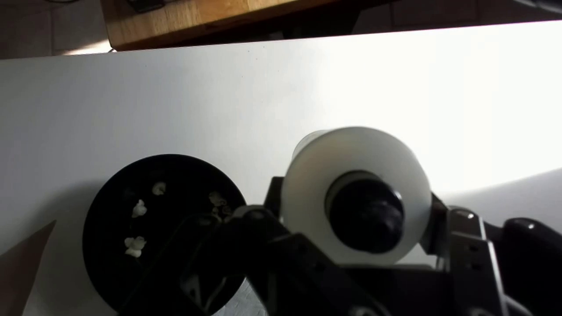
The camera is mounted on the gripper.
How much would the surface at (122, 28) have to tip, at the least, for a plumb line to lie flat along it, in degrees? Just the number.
88
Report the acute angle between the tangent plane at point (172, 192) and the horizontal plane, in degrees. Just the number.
8
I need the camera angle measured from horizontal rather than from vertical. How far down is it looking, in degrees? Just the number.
86
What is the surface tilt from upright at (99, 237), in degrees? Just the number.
12
